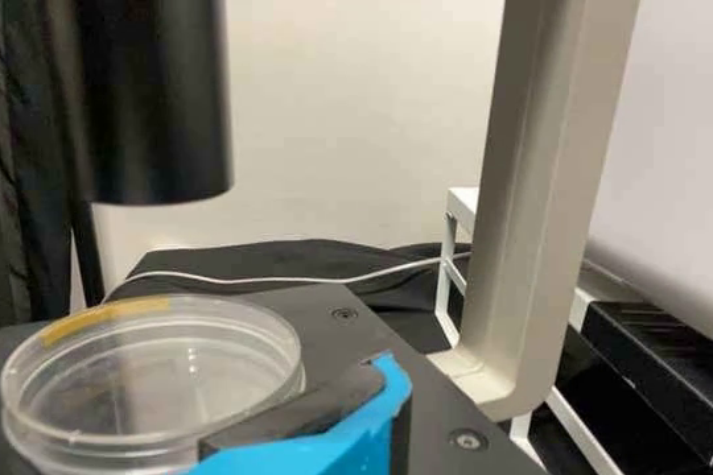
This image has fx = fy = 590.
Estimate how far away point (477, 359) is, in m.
0.24
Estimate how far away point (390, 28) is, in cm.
78.3
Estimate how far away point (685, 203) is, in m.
0.28
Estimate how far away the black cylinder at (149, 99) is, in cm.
13.9
